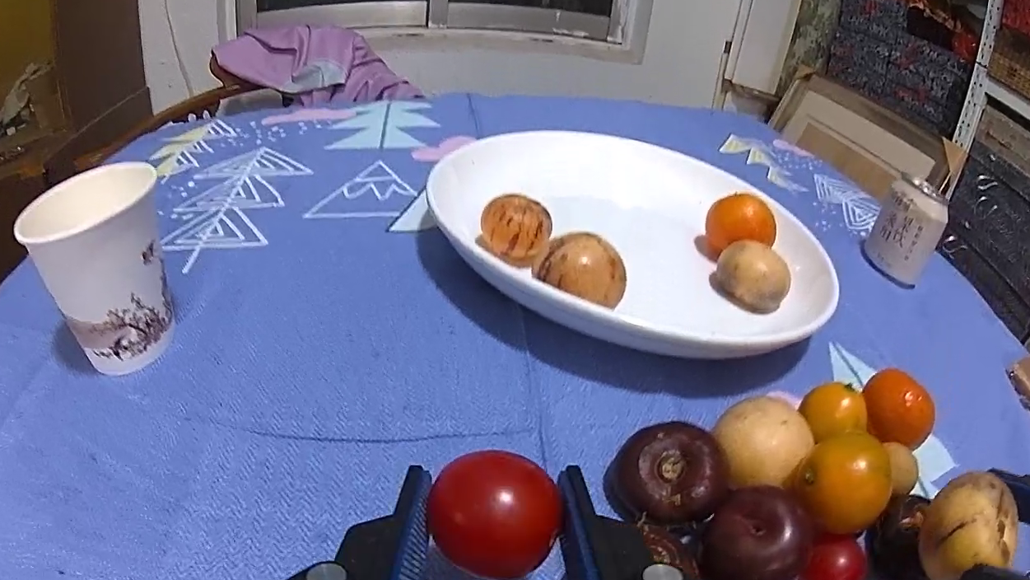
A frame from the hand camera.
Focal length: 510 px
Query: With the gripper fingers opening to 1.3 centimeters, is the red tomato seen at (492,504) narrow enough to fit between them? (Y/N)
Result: N
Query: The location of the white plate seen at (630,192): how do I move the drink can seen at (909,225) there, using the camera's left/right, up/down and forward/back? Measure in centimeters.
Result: Left by 24.9 centimeters, up by 1.2 centimeters and forward by 4.9 centimeters
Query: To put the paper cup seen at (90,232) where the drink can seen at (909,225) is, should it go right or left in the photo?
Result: Right
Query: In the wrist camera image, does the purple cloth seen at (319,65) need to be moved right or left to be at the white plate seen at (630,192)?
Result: Right
